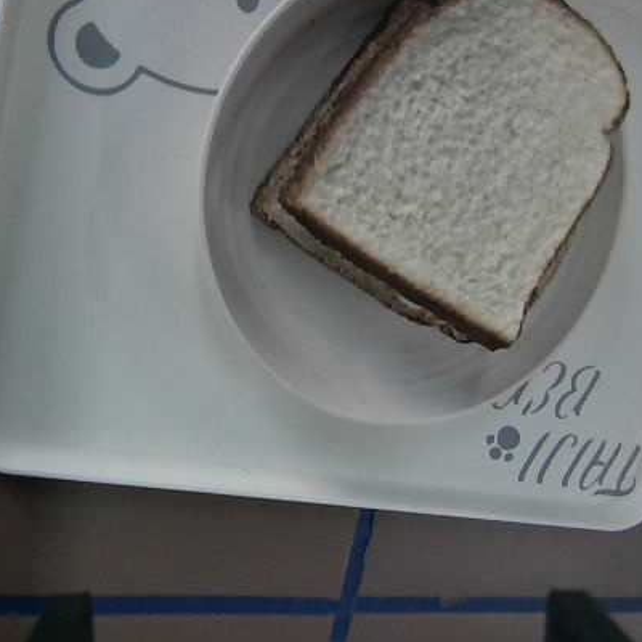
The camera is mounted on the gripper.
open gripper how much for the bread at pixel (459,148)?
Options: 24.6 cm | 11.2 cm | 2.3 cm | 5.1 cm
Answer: 11.2 cm
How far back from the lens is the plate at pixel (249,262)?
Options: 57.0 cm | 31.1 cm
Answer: 31.1 cm
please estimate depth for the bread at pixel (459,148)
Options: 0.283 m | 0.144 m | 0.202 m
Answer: 0.283 m
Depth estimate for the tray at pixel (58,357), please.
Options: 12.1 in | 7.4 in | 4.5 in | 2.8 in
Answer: 12.1 in
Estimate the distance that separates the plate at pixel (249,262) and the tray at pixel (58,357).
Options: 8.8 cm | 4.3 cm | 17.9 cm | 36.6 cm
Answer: 8.8 cm
